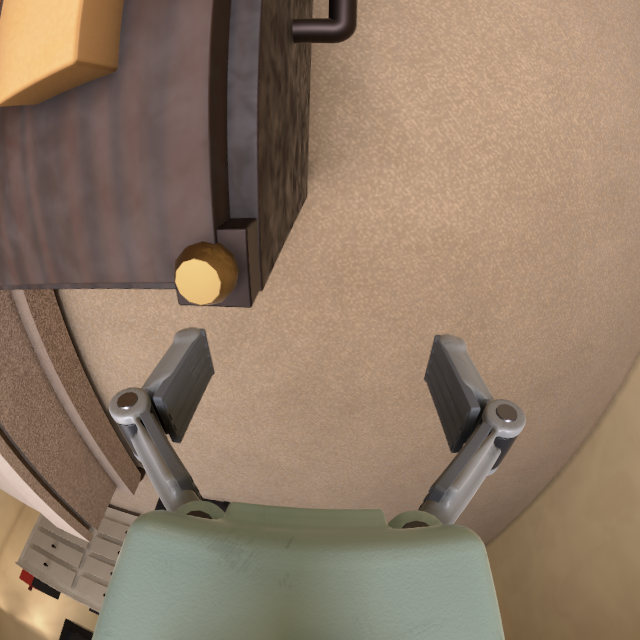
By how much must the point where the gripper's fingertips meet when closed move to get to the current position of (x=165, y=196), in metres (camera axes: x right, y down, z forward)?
(-0.111, -0.104, 0.065)

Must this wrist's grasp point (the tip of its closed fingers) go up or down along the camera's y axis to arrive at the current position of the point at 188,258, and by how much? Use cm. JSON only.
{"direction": "up", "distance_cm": 5.8}

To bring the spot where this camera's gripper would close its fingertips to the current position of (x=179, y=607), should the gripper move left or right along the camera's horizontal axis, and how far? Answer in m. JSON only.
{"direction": "left", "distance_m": 0.022}

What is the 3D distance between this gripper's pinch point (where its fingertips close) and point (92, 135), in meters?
0.237

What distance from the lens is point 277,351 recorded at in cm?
124.6

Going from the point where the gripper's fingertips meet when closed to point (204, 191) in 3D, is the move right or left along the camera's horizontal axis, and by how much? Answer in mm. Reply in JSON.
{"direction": "left", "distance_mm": 80}

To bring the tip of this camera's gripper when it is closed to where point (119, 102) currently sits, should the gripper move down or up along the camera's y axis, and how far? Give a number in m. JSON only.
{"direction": "up", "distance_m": 0.173}

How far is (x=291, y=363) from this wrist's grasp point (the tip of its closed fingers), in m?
1.155

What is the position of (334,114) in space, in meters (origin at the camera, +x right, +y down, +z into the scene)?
(0.043, -0.607, 0.807)

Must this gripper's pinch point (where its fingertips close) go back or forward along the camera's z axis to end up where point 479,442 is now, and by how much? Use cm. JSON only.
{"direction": "back", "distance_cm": 5.7}

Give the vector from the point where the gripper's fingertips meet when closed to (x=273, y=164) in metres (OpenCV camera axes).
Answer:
(-0.045, -0.168, 0.151)

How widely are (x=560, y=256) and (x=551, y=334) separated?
1.224 feet

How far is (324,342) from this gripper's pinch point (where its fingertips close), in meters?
1.083

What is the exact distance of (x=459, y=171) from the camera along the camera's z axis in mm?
871

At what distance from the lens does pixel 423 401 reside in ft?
4.479

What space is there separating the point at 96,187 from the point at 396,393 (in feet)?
4.353

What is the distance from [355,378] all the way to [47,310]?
140.1 centimetres

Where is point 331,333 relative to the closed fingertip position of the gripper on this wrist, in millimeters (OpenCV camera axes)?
(44, 36, 1059)

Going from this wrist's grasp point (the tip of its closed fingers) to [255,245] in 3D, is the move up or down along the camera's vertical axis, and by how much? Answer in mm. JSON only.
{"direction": "up", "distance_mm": 75}

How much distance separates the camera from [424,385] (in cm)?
131.6
